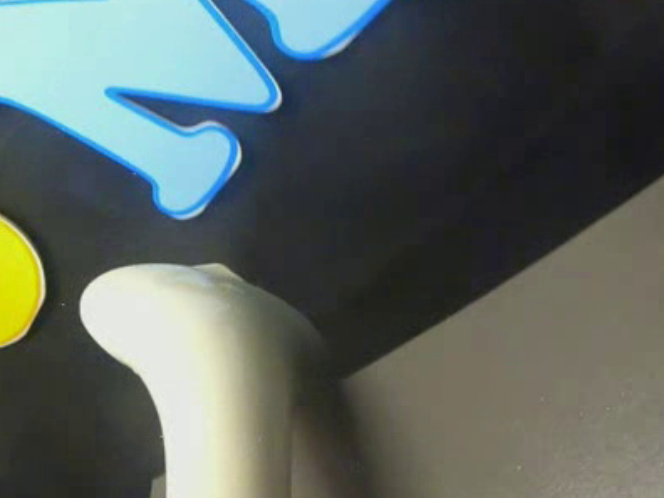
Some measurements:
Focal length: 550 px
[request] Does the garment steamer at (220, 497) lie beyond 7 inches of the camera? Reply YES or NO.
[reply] NO
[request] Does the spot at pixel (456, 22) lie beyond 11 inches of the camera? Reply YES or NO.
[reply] YES
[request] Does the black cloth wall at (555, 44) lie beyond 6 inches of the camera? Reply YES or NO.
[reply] YES
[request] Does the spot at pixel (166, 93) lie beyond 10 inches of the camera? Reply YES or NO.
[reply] YES
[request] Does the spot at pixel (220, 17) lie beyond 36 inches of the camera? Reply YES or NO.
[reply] NO
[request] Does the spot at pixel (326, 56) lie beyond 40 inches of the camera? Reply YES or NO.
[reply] NO
